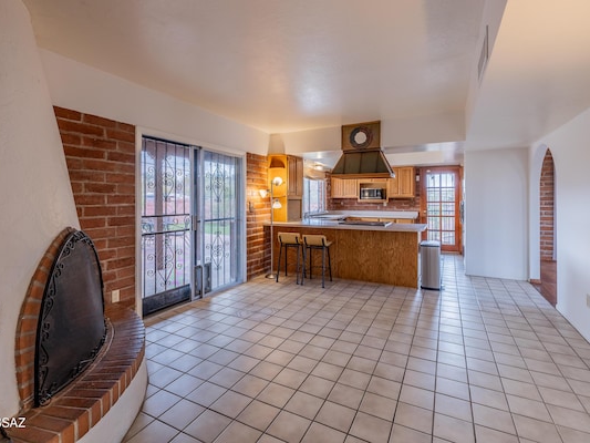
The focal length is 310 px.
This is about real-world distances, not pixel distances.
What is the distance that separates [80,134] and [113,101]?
0.52 m

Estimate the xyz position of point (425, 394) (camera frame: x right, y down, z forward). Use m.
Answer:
(0.87, 1.16, 2.07)

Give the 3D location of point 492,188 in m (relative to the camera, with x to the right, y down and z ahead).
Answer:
(3.18, -0.53, 5.04)

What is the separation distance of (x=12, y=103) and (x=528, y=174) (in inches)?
234

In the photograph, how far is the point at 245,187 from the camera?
485 cm

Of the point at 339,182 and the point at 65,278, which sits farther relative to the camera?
the point at 339,182

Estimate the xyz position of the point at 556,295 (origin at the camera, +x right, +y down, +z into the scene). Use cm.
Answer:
(330, 93, 396)

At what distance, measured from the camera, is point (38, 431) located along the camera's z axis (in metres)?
1.21

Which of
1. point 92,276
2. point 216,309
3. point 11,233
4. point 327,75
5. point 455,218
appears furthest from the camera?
point 455,218

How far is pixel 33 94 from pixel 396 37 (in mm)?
2384

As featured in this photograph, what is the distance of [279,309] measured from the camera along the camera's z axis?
12.1 ft

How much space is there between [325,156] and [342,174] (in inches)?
32.6

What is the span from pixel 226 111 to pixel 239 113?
0.19m

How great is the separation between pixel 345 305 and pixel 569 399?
85.6 inches

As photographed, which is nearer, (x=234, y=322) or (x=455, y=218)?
(x=234, y=322)

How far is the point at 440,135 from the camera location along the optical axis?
4.38 meters

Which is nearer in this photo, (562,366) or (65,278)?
(65,278)

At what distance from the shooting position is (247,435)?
1.69 m

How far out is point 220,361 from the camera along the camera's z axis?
2480 mm

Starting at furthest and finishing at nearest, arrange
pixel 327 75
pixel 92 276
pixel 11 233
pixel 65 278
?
pixel 327 75 → pixel 92 276 → pixel 65 278 → pixel 11 233

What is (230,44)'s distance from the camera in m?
2.42

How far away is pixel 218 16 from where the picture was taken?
6.69 ft

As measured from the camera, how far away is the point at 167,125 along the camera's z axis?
3.57 m
